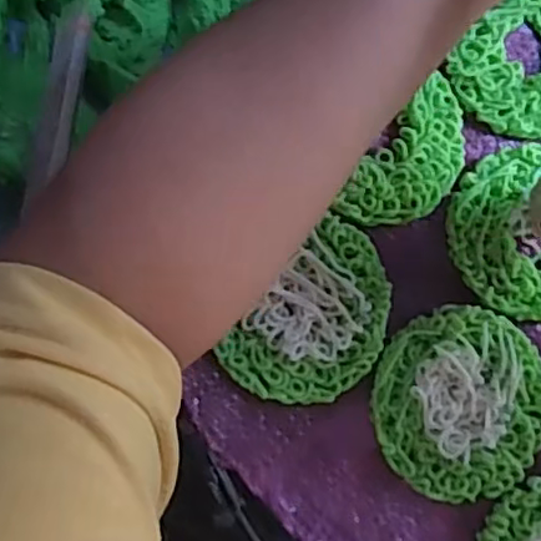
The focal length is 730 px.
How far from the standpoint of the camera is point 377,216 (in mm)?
320

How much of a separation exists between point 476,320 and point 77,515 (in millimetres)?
205

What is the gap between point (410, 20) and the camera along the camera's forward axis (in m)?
0.219

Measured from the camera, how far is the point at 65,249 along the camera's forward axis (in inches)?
7.84

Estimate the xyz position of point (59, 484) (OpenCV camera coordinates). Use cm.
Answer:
(-4.6, 4.7, 16.6)

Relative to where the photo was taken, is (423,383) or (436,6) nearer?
(436,6)

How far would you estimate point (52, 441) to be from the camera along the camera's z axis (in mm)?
172

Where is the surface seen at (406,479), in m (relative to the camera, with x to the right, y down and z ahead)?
(0.058, 0.088, 0.315)

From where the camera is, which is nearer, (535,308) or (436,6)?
(436,6)

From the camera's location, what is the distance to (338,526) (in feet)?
1.028

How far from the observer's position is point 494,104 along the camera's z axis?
1.065 feet

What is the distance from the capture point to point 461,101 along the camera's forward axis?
325mm

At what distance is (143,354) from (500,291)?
18.2 cm

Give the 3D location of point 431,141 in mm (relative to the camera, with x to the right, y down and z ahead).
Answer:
(73, -58, 321)

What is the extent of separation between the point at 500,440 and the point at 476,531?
0.131ft

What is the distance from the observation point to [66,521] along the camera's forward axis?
0.162 m

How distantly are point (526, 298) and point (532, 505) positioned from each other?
8.8 cm

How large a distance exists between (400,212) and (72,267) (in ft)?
0.549

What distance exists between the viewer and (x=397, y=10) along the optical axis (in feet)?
0.703

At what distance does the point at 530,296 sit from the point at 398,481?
3.93 inches

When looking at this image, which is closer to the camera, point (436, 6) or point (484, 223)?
point (436, 6)
